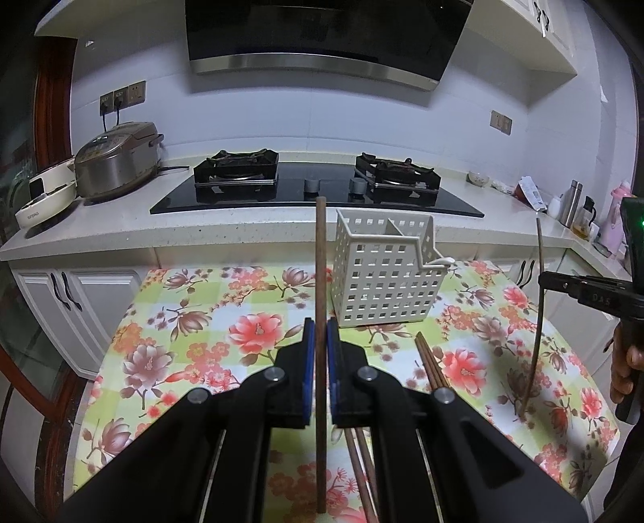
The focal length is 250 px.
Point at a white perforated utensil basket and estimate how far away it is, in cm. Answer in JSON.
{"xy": [386, 273], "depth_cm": 29.6}
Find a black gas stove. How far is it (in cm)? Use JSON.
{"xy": [314, 188], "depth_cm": 49.4}
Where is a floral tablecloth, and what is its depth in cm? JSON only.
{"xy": [193, 334], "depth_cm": 30.8}
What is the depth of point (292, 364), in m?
0.090
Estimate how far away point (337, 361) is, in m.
0.092
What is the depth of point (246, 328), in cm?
33.0
